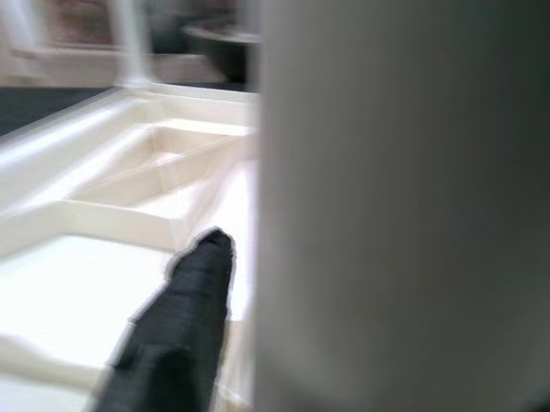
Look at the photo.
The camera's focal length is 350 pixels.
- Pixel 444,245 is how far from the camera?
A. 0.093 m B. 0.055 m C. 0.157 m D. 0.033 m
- B
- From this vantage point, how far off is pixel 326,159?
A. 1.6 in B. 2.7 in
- B
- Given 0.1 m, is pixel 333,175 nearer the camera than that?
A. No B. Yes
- B
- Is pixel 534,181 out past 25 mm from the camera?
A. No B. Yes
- B
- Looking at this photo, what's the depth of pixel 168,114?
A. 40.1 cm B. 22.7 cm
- A
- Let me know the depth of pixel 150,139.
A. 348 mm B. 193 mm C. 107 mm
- A
